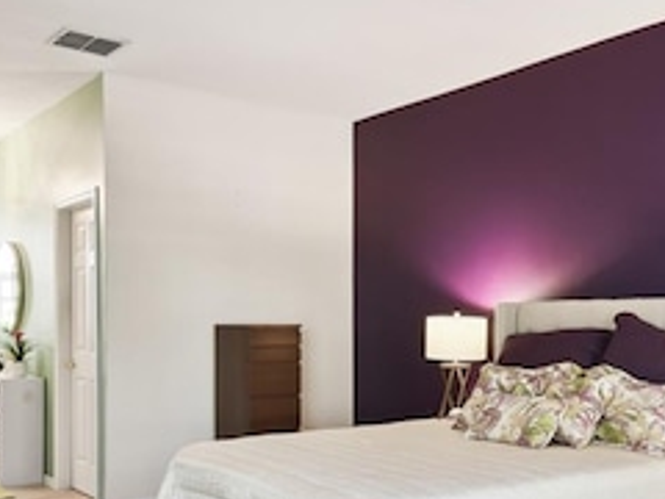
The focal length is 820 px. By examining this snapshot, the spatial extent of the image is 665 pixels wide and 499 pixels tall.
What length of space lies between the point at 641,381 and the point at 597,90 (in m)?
1.78

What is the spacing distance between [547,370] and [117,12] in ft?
8.90

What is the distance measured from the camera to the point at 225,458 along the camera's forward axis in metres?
3.07

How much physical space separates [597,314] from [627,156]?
33.6 inches

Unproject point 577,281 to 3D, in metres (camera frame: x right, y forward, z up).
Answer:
(1.37, 4.42, -0.18)

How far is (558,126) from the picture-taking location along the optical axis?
15.2ft

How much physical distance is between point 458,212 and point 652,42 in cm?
165

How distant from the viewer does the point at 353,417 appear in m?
6.15

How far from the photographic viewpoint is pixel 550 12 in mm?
4033

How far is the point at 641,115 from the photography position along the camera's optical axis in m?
4.15

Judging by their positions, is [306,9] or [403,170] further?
[403,170]

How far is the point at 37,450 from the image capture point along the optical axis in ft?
20.4

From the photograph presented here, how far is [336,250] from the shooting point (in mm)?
6235

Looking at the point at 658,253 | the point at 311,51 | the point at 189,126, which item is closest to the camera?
the point at 658,253

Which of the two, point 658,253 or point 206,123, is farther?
point 206,123

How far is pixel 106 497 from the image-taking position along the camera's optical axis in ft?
16.6

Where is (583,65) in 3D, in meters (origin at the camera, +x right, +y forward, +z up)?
(1.40, 4.51, 1.01)

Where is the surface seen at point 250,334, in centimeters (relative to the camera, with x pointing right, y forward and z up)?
(-53, 566, -59)

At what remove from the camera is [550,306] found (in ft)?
14.2

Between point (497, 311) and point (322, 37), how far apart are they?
1802 mm

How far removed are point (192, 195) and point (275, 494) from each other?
3298 mm

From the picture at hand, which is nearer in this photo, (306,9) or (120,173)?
(306,9)

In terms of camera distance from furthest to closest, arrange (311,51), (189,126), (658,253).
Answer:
(189,126) → (311,51) → (658,253)
